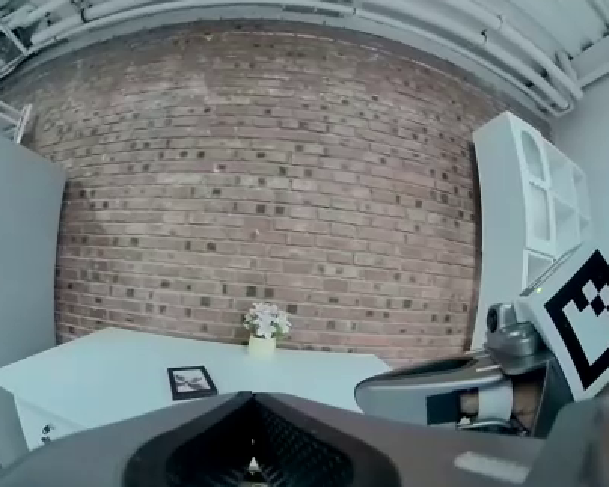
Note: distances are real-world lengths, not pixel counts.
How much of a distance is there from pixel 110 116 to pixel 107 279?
80.3cm

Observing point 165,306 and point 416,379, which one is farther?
point 165,306

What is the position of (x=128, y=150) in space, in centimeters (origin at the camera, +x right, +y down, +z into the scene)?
(-74.7, -46.0, 81.5)

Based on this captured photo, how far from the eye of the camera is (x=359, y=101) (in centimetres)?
105.9

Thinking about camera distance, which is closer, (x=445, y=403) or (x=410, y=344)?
(x=445, y=403)

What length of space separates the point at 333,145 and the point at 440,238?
64.9 cm

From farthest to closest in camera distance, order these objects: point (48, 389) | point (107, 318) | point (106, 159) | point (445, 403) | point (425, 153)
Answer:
point (425, 153), point (106, 159), point (107, 318), point (48, 389), point (445, 403)

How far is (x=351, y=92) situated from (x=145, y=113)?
0.96 metres

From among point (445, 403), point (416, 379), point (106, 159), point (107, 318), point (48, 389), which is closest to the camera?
point (445, 403)

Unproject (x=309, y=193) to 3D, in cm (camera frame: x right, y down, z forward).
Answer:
(2.4, -20.3, 95.1)

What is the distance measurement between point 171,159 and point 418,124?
1.18 metres

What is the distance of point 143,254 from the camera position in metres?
0.78

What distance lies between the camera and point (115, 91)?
830 millimetres

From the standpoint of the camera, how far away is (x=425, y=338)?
1.01 m

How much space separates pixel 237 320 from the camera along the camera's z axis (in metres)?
0.83

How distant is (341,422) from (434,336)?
3.931ft

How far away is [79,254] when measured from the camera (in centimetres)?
71.1

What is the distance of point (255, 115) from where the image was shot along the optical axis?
94.6 cm

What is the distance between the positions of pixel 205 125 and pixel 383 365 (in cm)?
121.6

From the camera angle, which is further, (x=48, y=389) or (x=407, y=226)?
(x=407, y=226)

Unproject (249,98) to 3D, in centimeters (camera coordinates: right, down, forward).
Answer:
(-21.5, -65.9, 95.1)

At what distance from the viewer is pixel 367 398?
0.466 ft

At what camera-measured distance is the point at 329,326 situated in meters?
0.91
